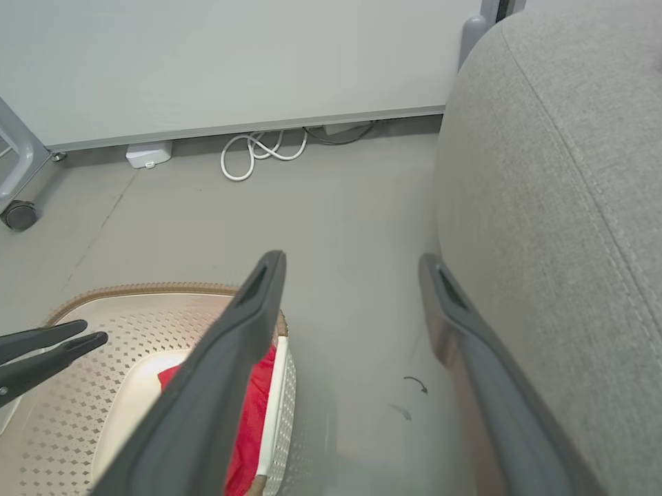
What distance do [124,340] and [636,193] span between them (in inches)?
21.60

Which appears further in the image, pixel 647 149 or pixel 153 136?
pixel 153 136

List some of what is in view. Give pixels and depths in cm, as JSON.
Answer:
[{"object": "white partition panel", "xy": [191, 63], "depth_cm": 62.8}, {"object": "small white box", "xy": [148, 153], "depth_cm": 80.4}, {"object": "basket", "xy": [144, 291], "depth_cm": 39.7}, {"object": "caster", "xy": [20, 214], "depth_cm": 72.8}]

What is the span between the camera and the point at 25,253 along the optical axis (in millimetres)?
700

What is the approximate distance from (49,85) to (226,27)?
0.392 metres

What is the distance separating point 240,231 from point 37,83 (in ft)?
1.647

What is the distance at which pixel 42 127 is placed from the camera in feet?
2.460

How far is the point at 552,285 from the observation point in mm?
169

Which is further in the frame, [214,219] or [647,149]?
[214,219]

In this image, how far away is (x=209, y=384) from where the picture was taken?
68 millimetres

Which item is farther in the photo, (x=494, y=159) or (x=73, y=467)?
(x=73, y=467)

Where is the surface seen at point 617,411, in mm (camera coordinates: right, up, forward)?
(115, -66, 124)

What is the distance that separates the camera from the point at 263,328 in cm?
8.6

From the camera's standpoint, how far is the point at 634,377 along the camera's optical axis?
0.122 m

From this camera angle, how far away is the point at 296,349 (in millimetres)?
490

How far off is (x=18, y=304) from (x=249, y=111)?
55.7 cm

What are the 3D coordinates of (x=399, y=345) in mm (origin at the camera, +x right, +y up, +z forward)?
(96, -138, 471)

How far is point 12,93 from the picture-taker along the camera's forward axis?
0.686m
